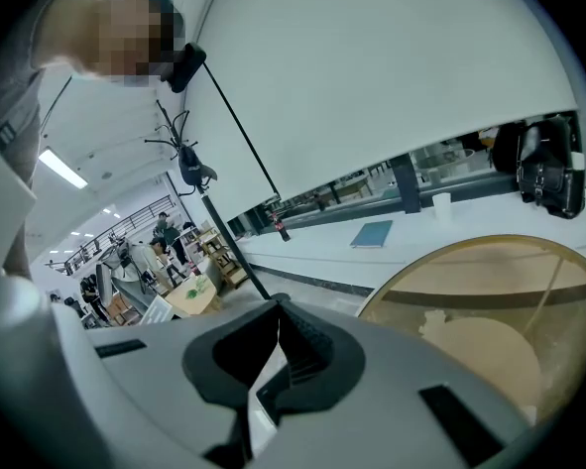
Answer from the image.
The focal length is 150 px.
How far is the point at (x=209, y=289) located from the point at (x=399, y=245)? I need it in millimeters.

1019 millimeters

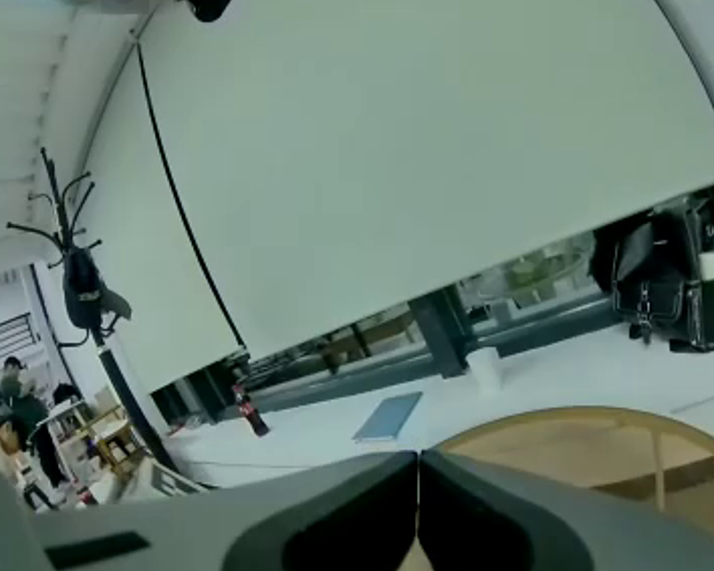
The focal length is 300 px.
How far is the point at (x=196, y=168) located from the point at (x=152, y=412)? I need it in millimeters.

2229 millimeters

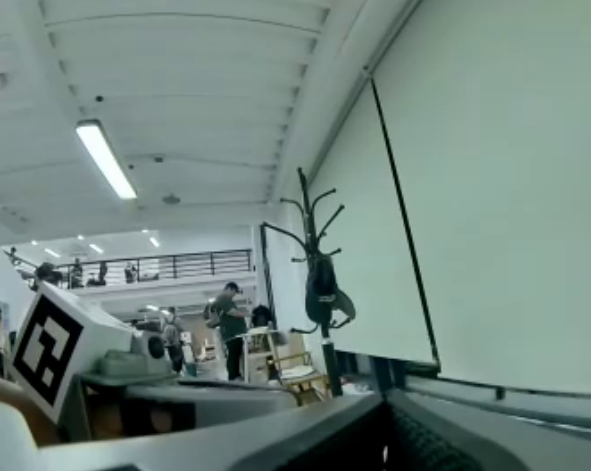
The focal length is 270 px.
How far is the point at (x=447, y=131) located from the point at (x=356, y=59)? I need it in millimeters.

1008 millimeters

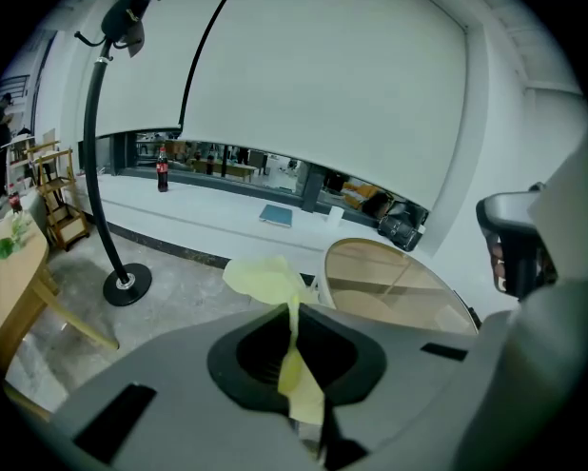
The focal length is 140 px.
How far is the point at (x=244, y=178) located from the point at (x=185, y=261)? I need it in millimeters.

1459 millimeters

